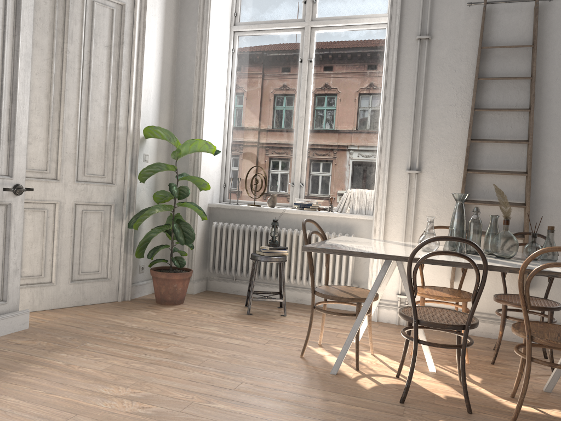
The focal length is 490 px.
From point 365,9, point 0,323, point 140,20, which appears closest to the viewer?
point 0,323

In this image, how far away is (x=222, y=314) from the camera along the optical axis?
14.0ft

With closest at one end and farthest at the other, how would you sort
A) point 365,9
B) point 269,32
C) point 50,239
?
1. point 50,239
2. point 365,9
3. point 269,32

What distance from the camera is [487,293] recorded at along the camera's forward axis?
4081 mm

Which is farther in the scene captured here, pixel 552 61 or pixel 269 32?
pixel 269 32

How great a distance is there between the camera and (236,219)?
5143mm

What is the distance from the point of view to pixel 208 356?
3.14m

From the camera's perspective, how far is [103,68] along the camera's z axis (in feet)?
13.9

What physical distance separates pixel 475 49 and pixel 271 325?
2.87 metres

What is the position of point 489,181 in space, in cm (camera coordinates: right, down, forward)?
(175, -28, 406)

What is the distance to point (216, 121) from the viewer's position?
205 inches

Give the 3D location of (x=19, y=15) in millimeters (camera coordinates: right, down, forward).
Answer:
(-1757, -1343, 3270)

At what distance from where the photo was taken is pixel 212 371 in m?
2.87

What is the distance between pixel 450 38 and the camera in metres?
4.15

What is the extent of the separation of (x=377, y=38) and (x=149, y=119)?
240cm

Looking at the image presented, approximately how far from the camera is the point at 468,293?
3.57 metres

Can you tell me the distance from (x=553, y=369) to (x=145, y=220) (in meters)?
3.62

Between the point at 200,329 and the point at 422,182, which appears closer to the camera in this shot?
the point at 200,329

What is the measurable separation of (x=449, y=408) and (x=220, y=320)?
2.02 metres

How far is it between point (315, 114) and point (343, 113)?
11.9 inches

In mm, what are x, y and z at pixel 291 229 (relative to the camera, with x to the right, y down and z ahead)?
(111, 146, 4806)

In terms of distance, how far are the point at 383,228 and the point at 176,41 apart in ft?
9.35

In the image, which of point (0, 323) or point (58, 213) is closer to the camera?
point (0, 323)
